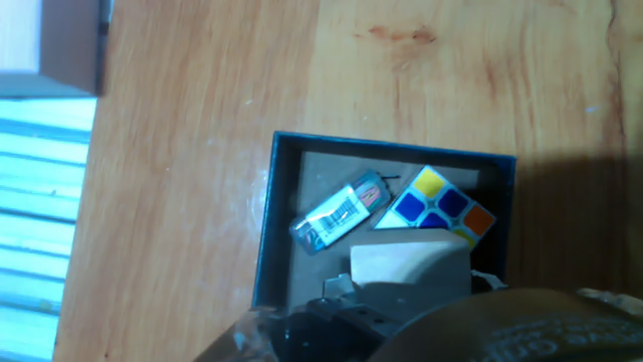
Set the gripper width for the small barcode tag @ (338, 215): how wide is it?

3.4 cm

Distance of the small barcode tag @ (338, 215) from the lens?

29.1 cm

